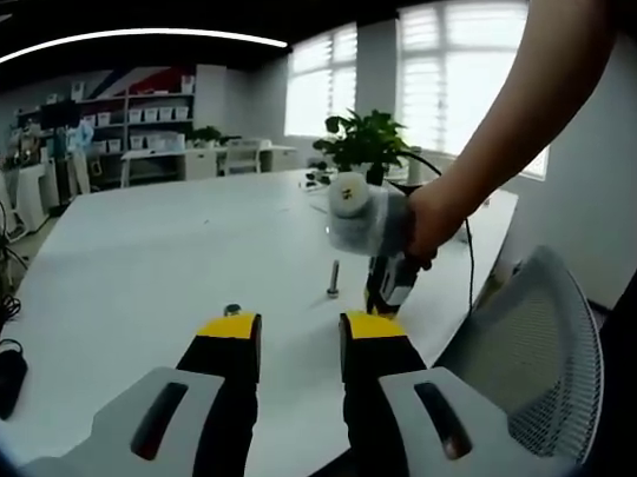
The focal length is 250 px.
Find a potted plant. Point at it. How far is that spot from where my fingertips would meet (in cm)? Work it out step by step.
Where the fingertips would meet: at (291, 300), depth ≈ 12.4 cm
Potted plant: at (365, 140), depth ≈ 98.3 cm
Ahead = object depth - fingertip depth = 98.3 - 12.4 = 85.9 cm
Right of the fingertips ≈ 28.6 cm
Down from the fingertips ≈ -31.3 cm
Straight-line distance = √(ahead² + right² + down²) = √(85.9² + 28.6² + (-31.3)²) = 95.8 cm
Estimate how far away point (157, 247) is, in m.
0.474
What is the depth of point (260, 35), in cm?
392.3
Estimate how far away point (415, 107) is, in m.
2.414
